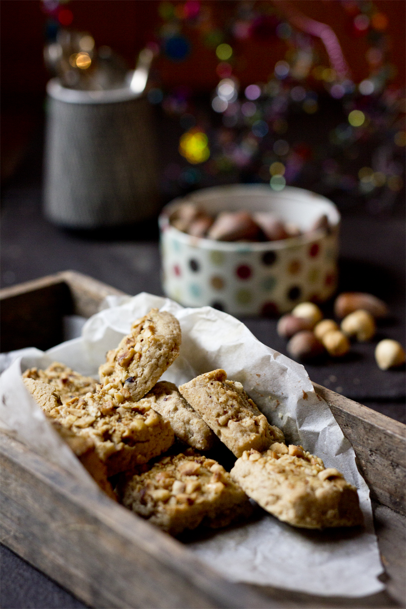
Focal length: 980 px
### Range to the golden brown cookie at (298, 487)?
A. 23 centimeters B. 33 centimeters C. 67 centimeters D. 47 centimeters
B.

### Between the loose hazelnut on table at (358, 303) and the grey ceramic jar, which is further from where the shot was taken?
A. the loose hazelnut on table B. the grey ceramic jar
B.

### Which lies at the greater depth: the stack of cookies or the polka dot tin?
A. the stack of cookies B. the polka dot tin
B.

